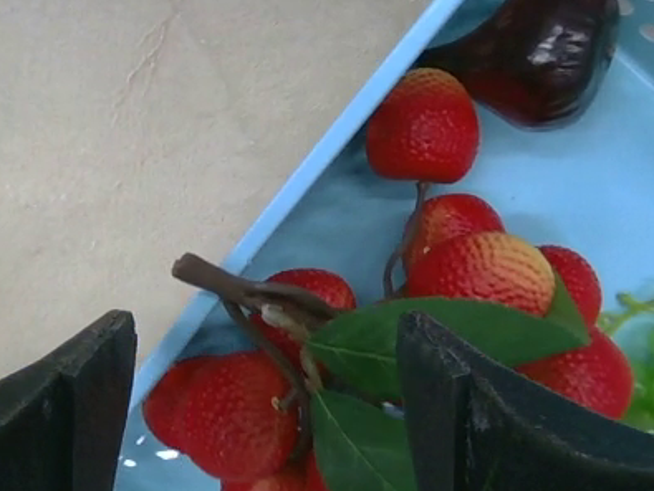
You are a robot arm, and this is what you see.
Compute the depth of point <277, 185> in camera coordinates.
24.5 centimetres
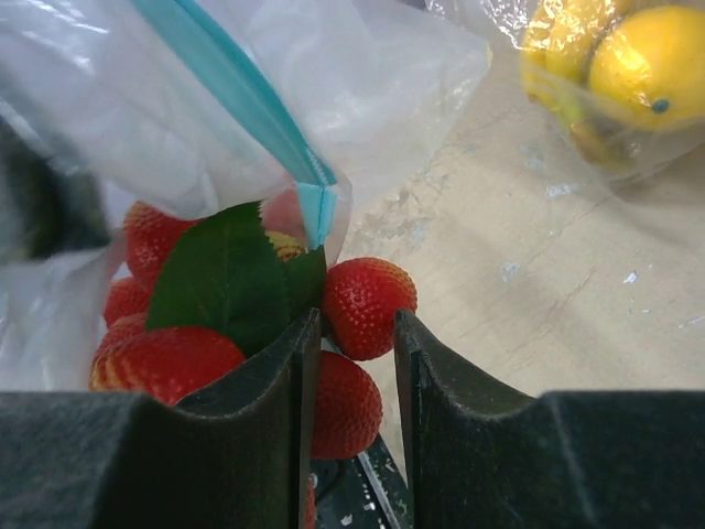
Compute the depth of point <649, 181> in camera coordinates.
28.0 centimetres
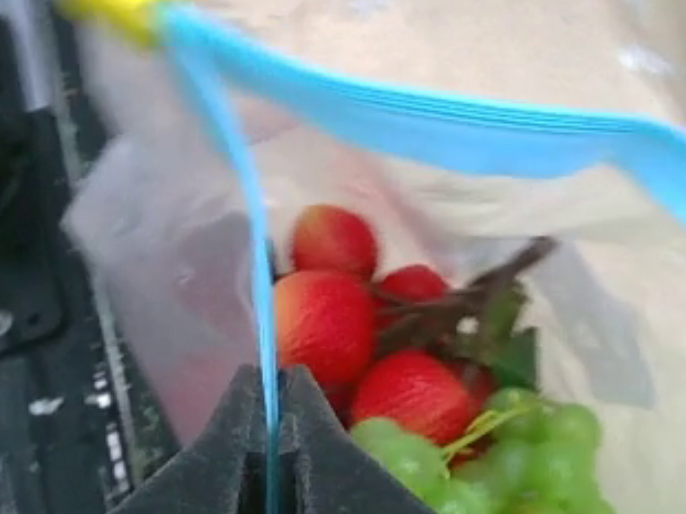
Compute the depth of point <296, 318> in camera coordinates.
27.1 centimetres
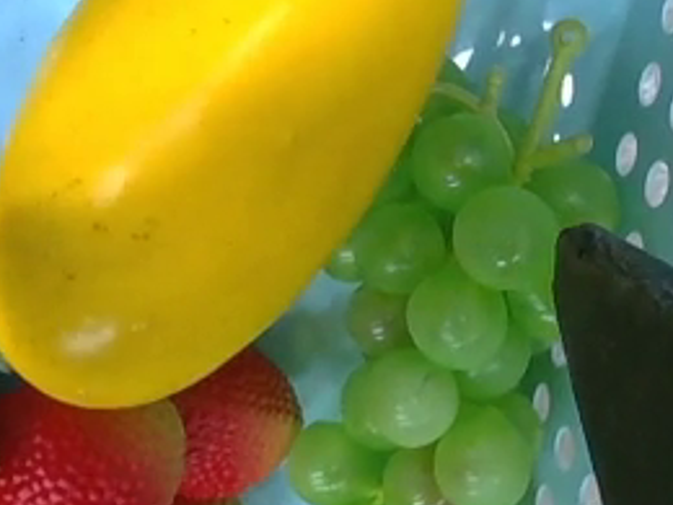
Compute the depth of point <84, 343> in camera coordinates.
15.2 centimetres
